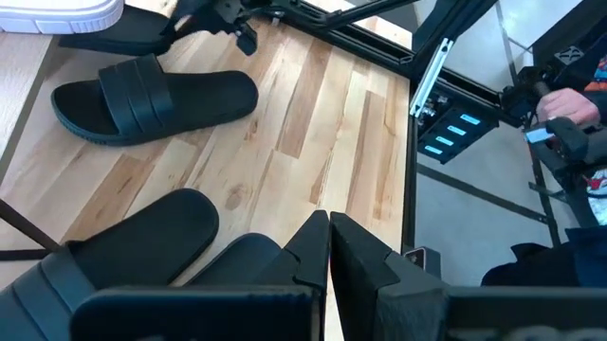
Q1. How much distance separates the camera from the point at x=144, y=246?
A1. 315 millimetres

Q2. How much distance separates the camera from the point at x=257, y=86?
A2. 525 millimetres

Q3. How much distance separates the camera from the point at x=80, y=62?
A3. 439 millimetres

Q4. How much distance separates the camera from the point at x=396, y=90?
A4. 646 millimetres

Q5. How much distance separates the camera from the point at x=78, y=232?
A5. 336 millimetres

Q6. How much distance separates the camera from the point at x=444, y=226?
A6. 1612 millimetres

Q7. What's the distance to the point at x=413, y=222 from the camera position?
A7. 492 millimetres

